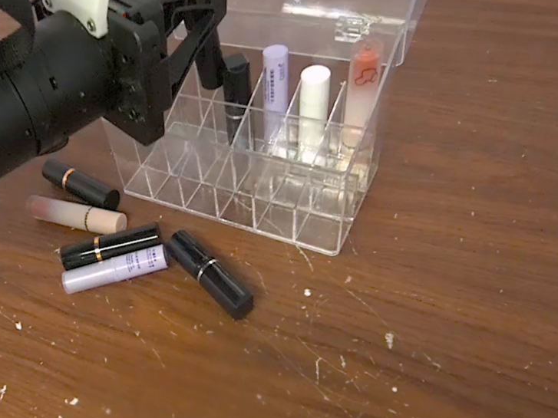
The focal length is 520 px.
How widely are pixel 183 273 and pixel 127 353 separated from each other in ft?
0.239

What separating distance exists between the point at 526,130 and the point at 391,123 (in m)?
0.090

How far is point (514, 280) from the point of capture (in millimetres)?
379

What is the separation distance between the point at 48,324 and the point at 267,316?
168 millimetres

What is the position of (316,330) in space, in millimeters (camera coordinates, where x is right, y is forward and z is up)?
(22, 360, -77)

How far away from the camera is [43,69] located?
254 mm

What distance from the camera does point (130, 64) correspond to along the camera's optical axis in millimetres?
282

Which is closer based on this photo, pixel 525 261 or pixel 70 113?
pixel 70 113

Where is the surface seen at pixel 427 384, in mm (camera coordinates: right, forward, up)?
(84, 338, -101)

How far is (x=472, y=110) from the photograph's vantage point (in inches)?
18.47

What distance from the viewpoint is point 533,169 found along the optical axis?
0.432m

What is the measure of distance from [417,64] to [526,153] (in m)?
0.118

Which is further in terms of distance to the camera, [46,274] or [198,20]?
[46,274]

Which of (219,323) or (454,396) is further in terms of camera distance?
(219,323)

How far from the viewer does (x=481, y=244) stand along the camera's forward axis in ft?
1.299

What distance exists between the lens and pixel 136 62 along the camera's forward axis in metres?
0.278

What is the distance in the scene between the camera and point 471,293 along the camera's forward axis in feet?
1.228

